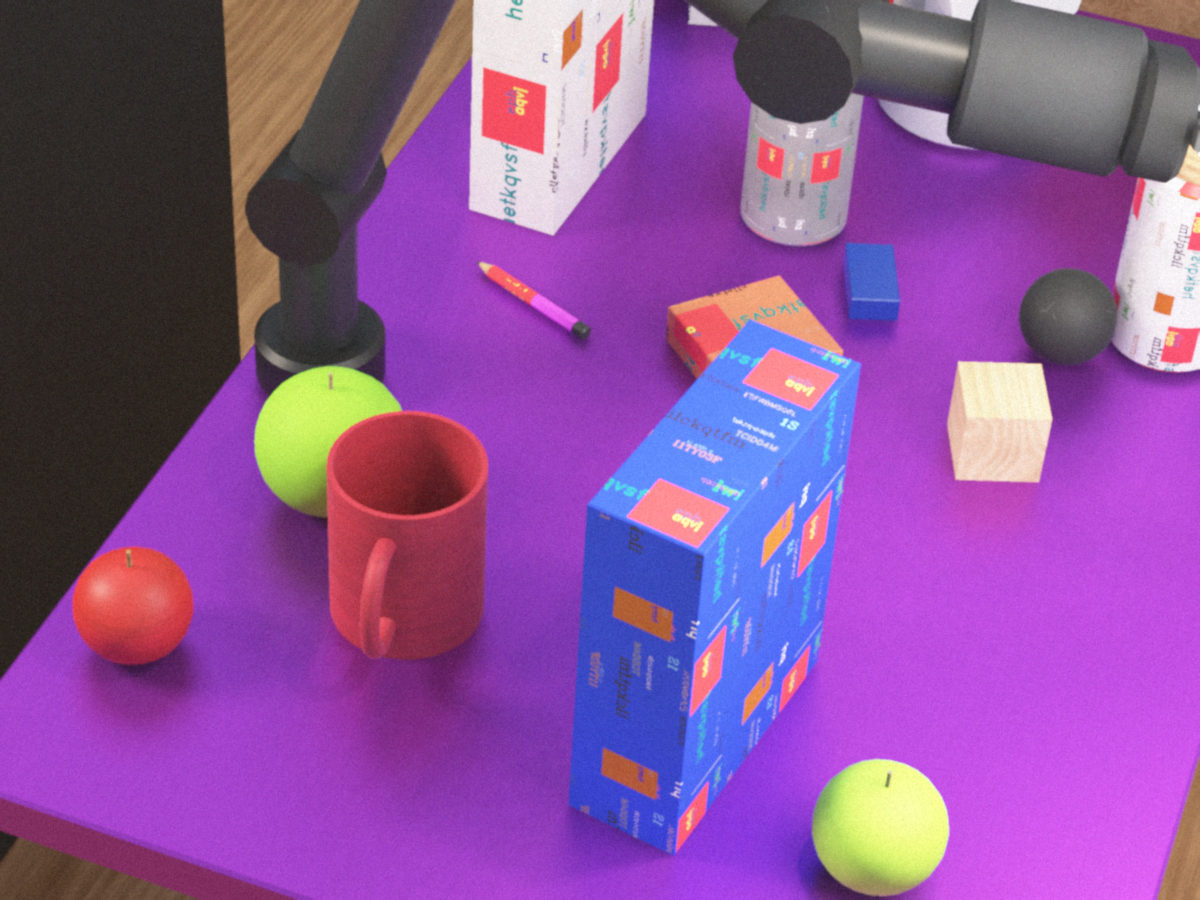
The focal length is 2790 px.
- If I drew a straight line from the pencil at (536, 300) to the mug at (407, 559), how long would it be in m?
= 0.30
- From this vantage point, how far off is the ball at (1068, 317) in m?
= 1.60
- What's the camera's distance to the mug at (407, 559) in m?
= 1.39
